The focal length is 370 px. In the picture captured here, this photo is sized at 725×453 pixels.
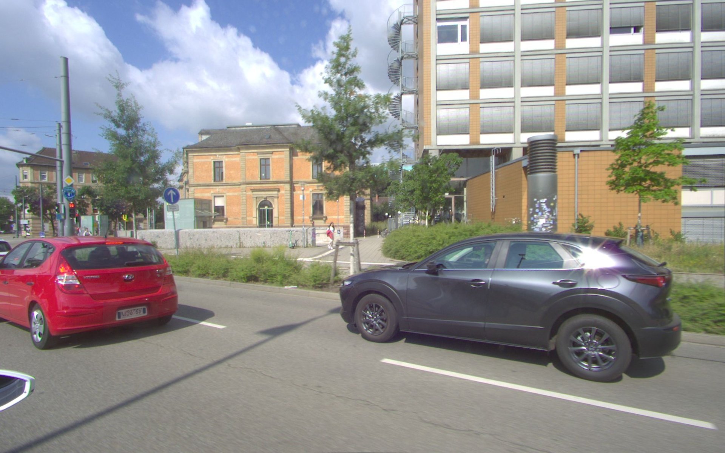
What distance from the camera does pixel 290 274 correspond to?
1026cm

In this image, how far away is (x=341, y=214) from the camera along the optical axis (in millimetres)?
43939

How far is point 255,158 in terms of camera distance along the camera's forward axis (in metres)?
44.2

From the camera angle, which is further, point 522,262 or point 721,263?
point 721,263

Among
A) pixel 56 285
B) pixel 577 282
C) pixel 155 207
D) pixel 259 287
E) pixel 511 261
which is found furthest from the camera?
pixel 155 207

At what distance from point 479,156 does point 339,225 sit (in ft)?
59.4

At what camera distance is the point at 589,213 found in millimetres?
18595

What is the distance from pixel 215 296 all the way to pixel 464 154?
27164mm

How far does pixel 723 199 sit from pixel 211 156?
45956mm

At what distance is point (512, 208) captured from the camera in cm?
2287

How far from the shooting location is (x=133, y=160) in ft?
50.7

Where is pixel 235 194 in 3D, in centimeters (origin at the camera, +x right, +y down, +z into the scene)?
(-1564, -450, 4525)

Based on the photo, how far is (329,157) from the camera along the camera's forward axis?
9254mm

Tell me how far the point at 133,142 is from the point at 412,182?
708 inches

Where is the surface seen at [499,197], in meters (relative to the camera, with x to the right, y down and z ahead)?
(9.18, -2.29, 24.93)

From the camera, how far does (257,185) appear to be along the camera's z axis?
44134 mm

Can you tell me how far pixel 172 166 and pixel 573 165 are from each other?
1907cm

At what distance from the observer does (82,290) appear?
4846 mm

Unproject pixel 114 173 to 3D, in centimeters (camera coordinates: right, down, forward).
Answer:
(-1050, -244, 1565)

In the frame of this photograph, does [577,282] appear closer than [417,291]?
Yes

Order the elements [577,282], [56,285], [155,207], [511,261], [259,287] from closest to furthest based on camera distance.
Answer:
[577,282]
[511,261]
[56,285]
[259,287]
[155,207]

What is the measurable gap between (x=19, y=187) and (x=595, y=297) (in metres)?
98.9

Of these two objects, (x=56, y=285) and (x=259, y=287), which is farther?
(x=259, y=287)
